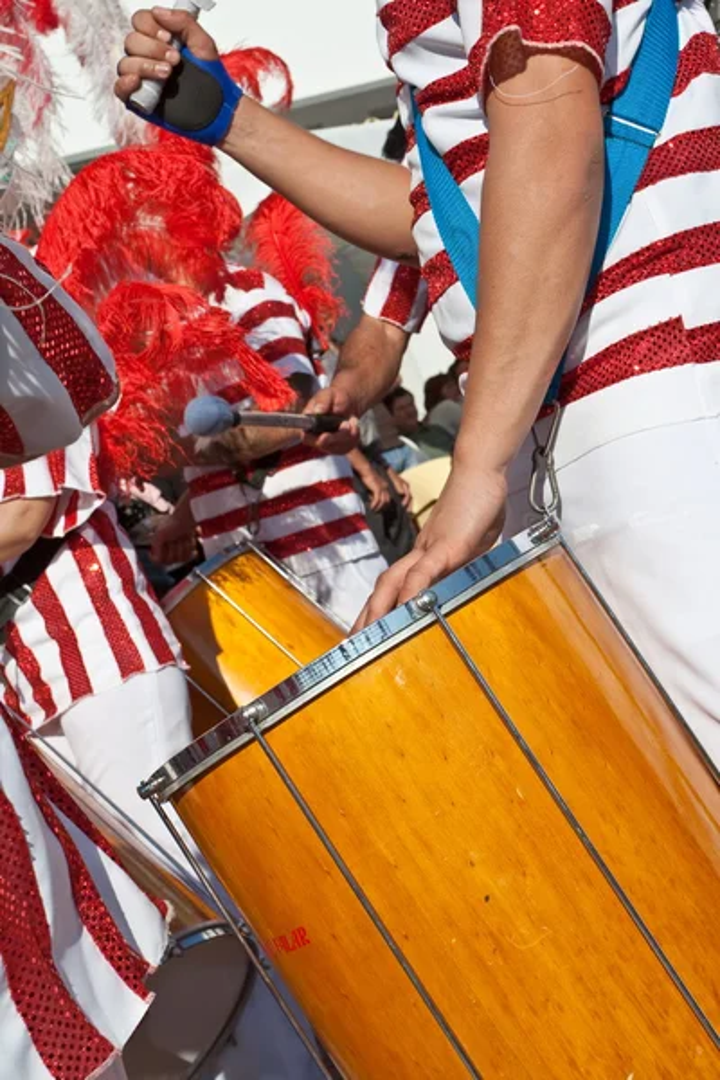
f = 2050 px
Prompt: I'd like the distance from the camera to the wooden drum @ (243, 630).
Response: 296.1 cm

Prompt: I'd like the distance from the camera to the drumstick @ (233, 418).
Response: 284.0 cm

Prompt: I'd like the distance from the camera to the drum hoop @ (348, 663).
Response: 189.8 cm

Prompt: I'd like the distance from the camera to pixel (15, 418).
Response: 208.5 cm

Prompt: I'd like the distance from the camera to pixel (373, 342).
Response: 249.6 cm

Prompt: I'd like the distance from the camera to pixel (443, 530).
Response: 198.5 cm

